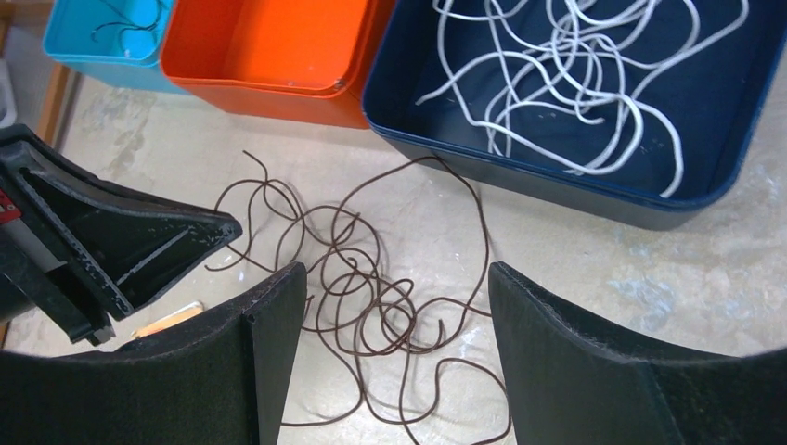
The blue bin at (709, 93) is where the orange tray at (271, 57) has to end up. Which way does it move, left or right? right
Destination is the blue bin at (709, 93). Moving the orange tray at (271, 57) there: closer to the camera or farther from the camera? closer
